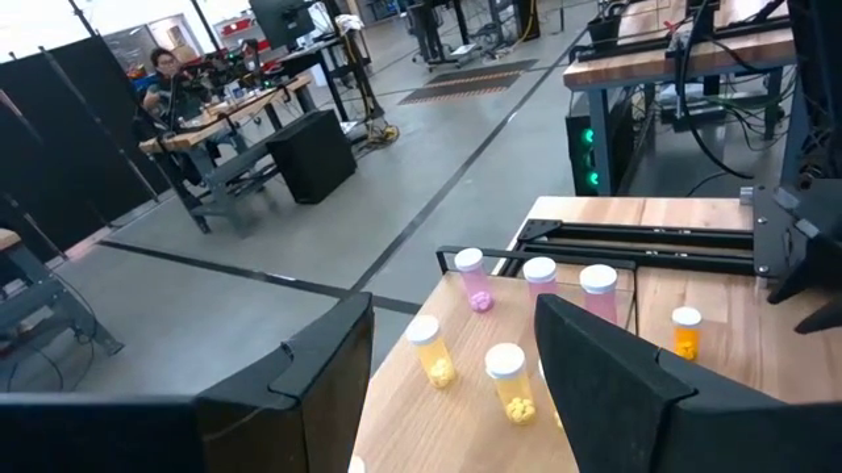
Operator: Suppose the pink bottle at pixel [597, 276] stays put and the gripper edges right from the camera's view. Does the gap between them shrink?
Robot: yes
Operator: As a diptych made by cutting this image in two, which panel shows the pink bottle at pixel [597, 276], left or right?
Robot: right
